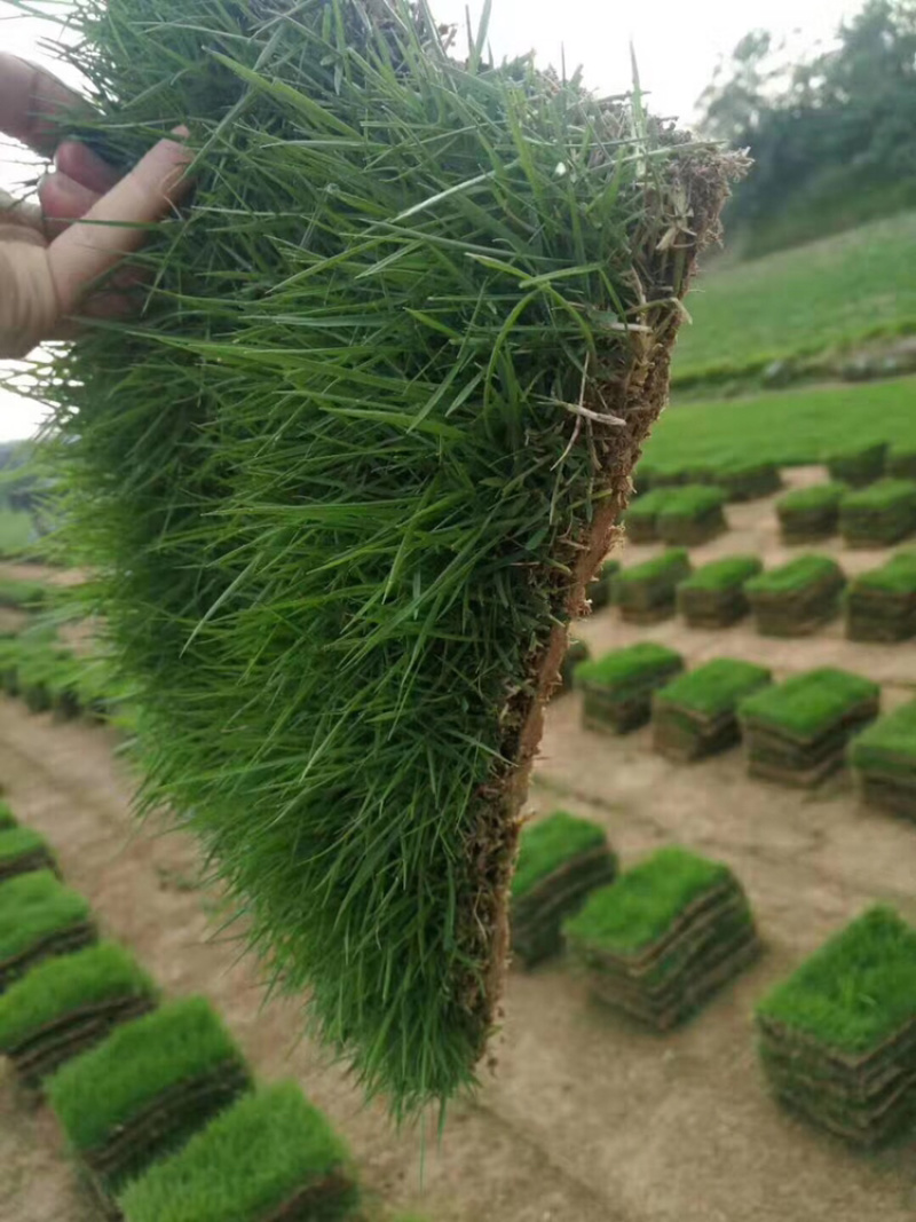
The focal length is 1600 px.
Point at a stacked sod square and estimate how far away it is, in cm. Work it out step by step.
Position in the image: (145, 1090)
Edges: (72, 1146), (223, 1029)
Size in the image = sqrt((223 - 72)^2 + (1146 - 1029)^2) = 191 px
Actual size: about 34.0 cm
Distance = focal length * actual size / size in the image = 1600 * 34.0 / 191 = 284.8 cm
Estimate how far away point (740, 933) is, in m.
3.11
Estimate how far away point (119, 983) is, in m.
3.21
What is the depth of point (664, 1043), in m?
2.93
